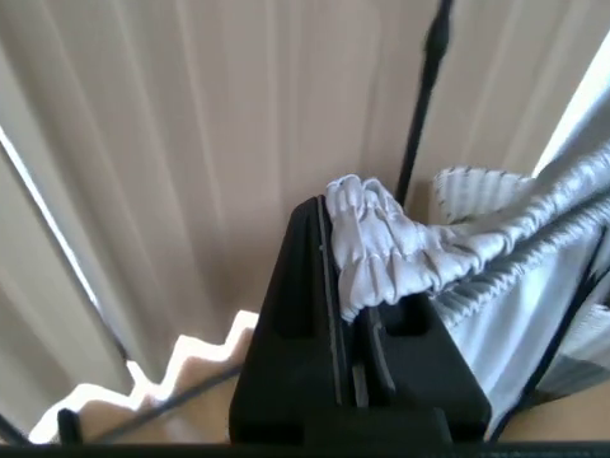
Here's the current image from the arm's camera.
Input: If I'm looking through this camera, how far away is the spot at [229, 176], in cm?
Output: 79.5
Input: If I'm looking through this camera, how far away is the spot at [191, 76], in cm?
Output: 64.4
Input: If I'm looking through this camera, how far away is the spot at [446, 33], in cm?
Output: 59.4
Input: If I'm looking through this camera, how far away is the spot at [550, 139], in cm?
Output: 132.9
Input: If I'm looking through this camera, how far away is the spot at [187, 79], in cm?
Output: 64.3
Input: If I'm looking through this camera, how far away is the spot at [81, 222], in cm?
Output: 66.1
